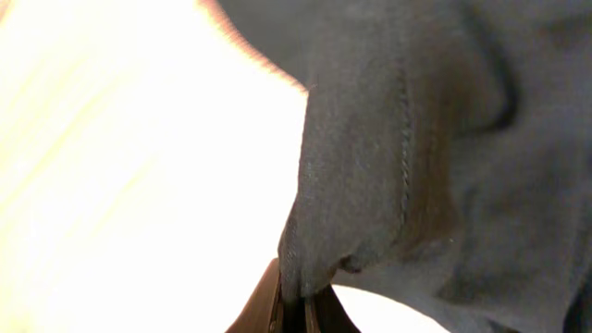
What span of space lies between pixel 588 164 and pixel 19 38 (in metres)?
0.601

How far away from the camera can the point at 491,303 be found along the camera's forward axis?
0.818ft

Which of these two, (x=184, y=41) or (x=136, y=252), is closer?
(x=184, y=41)

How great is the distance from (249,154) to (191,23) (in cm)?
14.2

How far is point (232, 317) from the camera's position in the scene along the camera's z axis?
35.5 cm

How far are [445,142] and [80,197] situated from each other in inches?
17.34

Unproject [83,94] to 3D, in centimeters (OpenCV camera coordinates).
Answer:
(-25.3, -8.5, 35.9)

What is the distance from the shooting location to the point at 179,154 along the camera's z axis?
0.332 meters

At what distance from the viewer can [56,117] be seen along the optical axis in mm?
381

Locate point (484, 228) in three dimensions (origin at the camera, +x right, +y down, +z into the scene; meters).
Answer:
(0.160, 0.053, 0.249)

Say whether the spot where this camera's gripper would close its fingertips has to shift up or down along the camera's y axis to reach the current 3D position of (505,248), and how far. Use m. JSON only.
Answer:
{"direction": "down", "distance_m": 0.034}

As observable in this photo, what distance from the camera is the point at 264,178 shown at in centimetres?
30.5

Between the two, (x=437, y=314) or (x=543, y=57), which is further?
(x=437, y=314)

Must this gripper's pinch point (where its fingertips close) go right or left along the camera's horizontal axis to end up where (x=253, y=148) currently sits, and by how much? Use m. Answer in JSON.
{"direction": "left", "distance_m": 0.039}

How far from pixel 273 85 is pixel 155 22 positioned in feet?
0.480

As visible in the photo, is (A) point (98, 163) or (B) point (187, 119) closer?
(B) point (187, 119)

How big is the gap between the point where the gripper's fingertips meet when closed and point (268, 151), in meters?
0.210

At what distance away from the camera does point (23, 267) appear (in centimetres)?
47.0

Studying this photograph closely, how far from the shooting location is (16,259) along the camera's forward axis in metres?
0.471

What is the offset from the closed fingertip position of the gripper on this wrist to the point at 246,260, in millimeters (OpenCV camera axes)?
(-52, 71, 238)

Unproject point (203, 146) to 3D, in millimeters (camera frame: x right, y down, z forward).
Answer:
(-95, -20, 320)

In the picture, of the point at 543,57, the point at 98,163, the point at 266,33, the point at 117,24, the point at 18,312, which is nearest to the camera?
the point at 543,57

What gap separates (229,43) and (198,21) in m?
0.040

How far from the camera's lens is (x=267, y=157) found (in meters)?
0.299

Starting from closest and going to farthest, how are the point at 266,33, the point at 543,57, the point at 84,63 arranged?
1. the point at 543,57
2. the point at 266,33
3. the point at 84,63

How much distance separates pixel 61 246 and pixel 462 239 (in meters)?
0.514

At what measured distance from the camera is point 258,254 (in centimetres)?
32.6
